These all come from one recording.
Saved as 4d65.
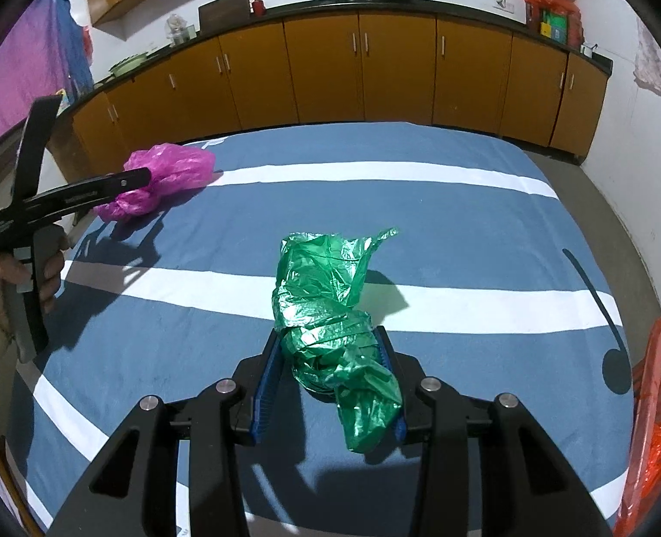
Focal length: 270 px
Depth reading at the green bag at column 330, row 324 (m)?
0.097

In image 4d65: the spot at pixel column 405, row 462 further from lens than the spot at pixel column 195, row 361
No

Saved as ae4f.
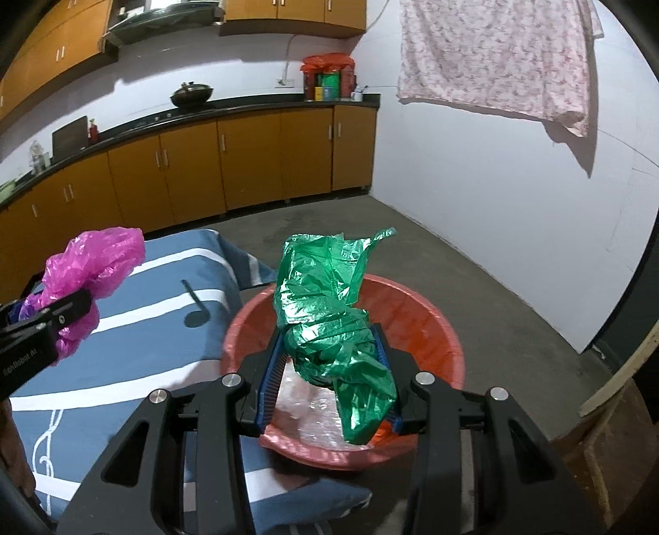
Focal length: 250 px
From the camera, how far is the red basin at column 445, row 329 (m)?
0.292

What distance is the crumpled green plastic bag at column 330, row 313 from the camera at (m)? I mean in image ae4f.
0.104

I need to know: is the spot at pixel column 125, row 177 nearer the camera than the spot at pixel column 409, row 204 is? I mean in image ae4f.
Yes

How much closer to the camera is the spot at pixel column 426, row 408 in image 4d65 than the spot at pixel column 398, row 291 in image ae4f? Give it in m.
0.292

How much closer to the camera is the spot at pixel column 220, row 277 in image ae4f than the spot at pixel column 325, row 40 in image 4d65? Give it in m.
0.567

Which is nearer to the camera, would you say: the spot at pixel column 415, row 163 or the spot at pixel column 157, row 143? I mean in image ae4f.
spot at pixel column 157, row 143

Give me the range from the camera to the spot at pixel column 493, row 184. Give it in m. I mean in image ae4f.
1.032

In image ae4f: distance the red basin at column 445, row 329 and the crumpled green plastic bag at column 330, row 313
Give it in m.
0.246

